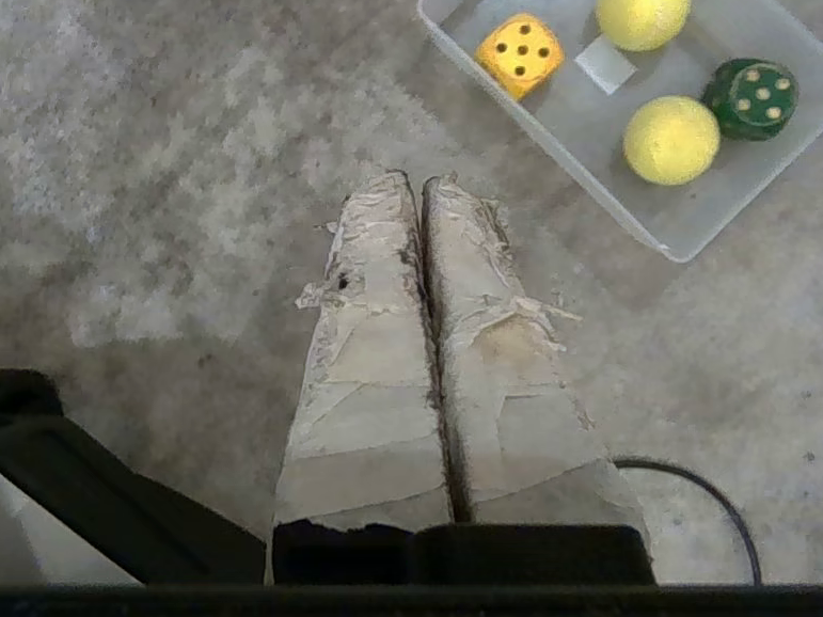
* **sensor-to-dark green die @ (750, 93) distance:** 49.2 centimetres
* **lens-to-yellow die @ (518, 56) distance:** 50.4 centimetres
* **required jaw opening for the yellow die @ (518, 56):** 5.3 centimetres
